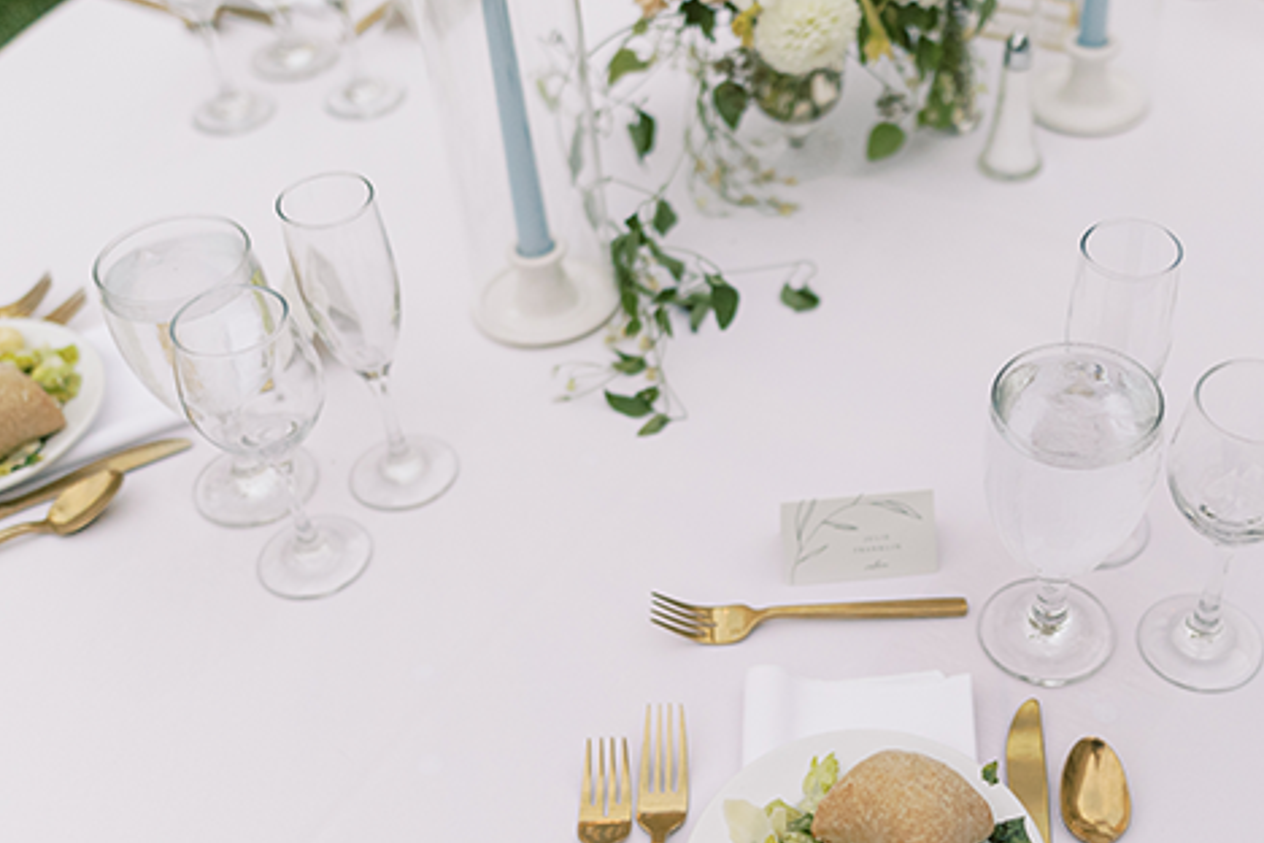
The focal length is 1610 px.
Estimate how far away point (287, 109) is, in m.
1.348
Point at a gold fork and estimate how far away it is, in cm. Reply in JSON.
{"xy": [654, 822], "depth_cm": 81.2}
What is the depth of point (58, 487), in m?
0.994
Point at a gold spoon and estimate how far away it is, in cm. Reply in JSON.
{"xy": [1100, 833], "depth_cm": 80.5}
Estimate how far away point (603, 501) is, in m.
0.998
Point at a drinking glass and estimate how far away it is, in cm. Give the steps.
Pixel: (1127, 309)
Endpoints: (1127, 220), (1127, 560)
Apparent size = 560 - 220 = 340 px
Physical size ≈ 20.0 cm
Depth = focal length · physical size / apparent size = 1610 · 20.0 / 340 = 94.7 cm
